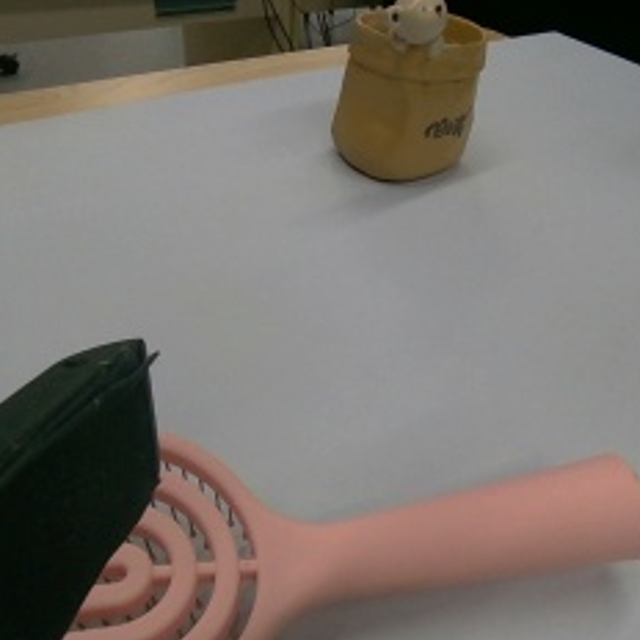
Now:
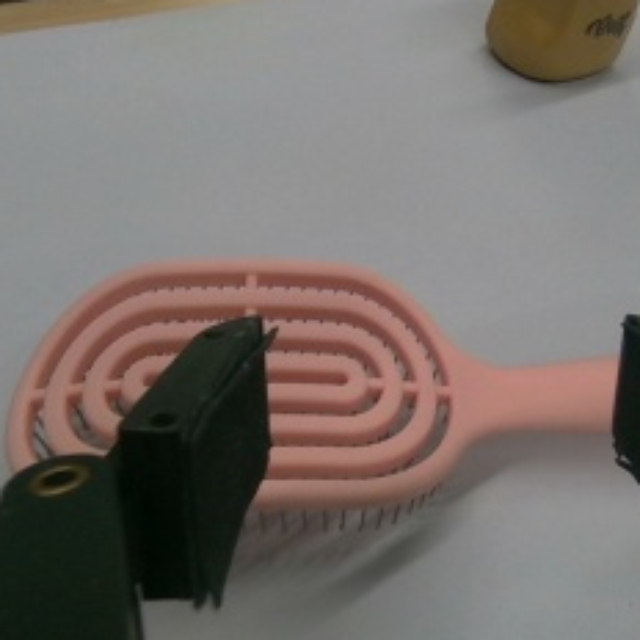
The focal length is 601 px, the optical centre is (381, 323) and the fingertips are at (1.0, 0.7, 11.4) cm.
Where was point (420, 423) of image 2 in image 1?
[215, 615]
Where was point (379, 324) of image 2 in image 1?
[171, 491]
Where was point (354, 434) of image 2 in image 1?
out of view
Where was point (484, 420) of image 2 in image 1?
[298, 594]
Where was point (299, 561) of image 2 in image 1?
out of view
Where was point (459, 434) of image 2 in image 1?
[264, 620]
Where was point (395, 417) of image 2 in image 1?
[184, 614]
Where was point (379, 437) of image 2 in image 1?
out of view
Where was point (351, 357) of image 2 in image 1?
[136, 538]
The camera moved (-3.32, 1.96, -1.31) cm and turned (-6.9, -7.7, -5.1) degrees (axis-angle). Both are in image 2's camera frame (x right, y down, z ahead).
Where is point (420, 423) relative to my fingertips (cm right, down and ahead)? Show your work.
In image 1: (215, 615)
Lens distortion: small
Corrected for the turn = (215, 615) rotated by (6.9, 7.7, 5.1) degrees = (285, 512)
Parallax in x = 285 - 420 = -135 px
Pixels from centre = 285 - 381 = -96 px
Depth = (focal length × move right - pixels from centre × move ahead) / parallax = (601 × (-3.32) - (-96) × (-1.31)) / (-135) = (-1995.32 - 125.76) / (-135) = -2121.08 / (-135) = 15.7 cm
Right of the camera = (x - centre x) × depth / focal length = (420 - 381) × 15.7 / 601 = 1.0 cm
Down from the camera = (y - centre y) × depth / focal length = (423 - 323) × 15.7 / 601 = 2.6 cm
Offset = (right, down, depth) - fingertips = (1.0, 2.6, 15.7) - (1.0, 0.7, 11.4) = (0.0, 1.9, 4.3) cm
Would the fingertips close on that exact spot? no
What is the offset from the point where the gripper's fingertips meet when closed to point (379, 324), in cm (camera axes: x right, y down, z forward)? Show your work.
In image 1: (171, 491)
Lens distortion: small
Corrected for the turn = (171, 491) rotated by (6.9, 7.7, 5.1) degrees = (252, 396)
Parallax in x = 252 - 379 = -127 px
Pixels from centre = 252 - 381 = -129 px
Depth = (focal length × move right - pixels from centre × move ahead) / parallax = (601 × (-3.32) - (-129) × (-1.31)) / (-127) = (-1995.32 - 168.99) / (-127) = -2164.31 / (-127) = 17.0 cm
Right of the camera = (x - centre x) × depth / focal length = (379 - 381) × 17.0 / 601 = -0.1 cm
Down from the camera = (y - centre y) × depth / focal length = (324 - 323) × 17.0 / 601 = 0.0 cm
Offset = (right, down, depth) - fingertips = (-0.1, 0.0, 17.0) - (1.0, 0.7, 11.4) = (-1.1, -0.7, 5.6) cm
Would the fingertips close on that exact spot? no
